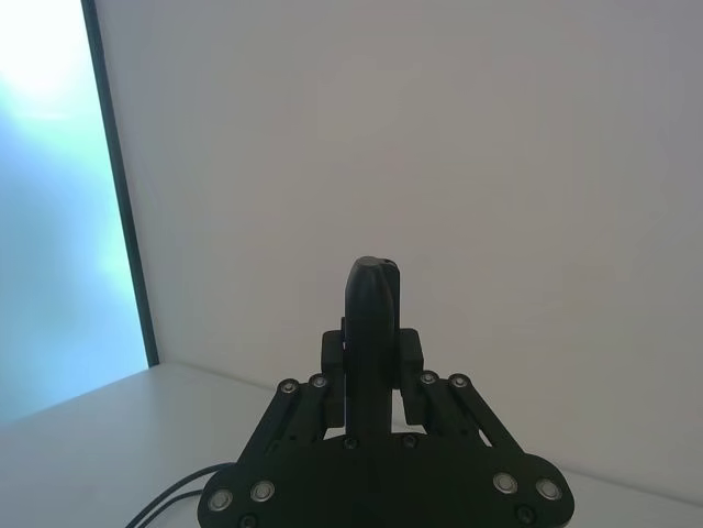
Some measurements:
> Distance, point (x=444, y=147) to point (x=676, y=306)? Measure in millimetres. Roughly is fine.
260 mm
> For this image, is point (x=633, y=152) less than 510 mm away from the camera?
Yes
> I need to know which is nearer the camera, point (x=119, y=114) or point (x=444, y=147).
Point (x=444, y=147)
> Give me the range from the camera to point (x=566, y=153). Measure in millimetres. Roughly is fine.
397 mm
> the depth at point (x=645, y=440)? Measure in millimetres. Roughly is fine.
412 mm
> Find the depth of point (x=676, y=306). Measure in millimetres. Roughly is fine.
371 mm
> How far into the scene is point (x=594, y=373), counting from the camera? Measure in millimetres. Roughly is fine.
423 mm
